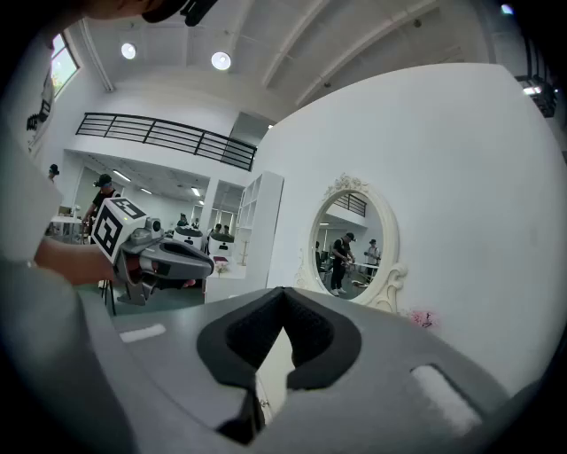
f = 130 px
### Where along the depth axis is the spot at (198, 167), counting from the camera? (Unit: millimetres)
I'd estimate 2760 millimetres.

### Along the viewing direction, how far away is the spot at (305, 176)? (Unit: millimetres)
1061 millimetres or so.

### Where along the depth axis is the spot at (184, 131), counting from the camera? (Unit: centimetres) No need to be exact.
260 centimetres from the camera.

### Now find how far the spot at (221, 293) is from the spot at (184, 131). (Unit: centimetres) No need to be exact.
Somewhere around 397 centimetres.

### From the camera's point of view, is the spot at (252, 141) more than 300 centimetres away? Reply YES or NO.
YES

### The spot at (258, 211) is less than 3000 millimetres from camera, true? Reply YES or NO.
YES

